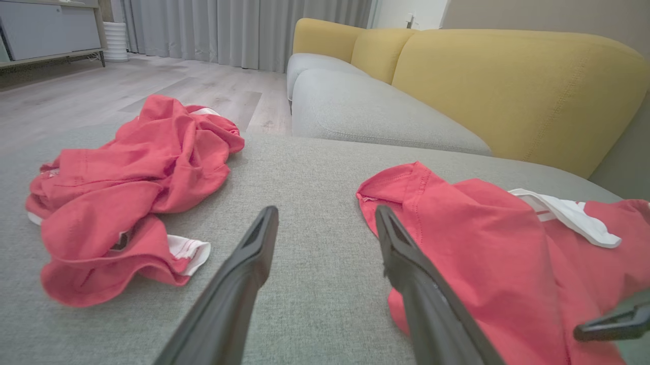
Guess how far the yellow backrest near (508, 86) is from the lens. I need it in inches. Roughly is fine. 30 in
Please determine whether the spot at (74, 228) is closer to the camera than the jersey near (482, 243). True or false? true
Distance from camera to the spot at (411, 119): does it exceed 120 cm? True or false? false
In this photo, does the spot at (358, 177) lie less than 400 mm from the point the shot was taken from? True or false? true
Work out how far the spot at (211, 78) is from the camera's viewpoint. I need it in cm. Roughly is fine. 240 cm
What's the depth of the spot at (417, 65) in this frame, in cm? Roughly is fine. 131 cm
